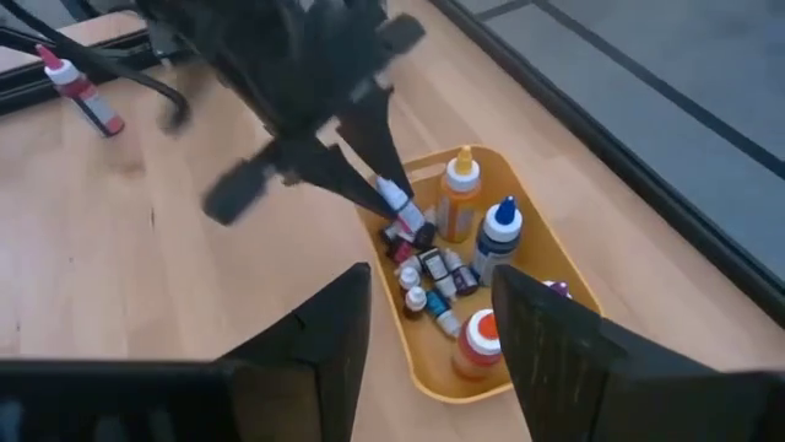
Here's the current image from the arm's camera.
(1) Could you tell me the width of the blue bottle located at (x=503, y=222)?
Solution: approx. 3.1 cm
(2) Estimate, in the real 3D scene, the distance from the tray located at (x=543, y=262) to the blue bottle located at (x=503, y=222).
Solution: approx. 6.6 cm
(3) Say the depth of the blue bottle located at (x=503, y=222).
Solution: approx. 30.1 cm
